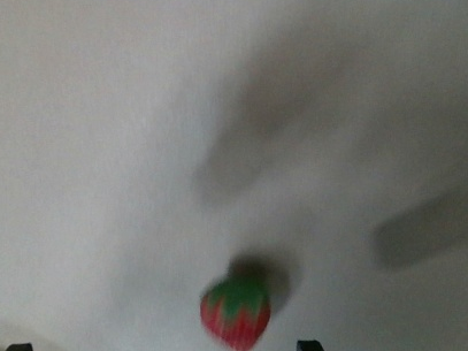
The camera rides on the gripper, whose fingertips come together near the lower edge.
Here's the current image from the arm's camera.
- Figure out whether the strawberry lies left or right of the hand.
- Looks like right.
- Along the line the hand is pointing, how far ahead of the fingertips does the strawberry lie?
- About 17 mm along the axis.
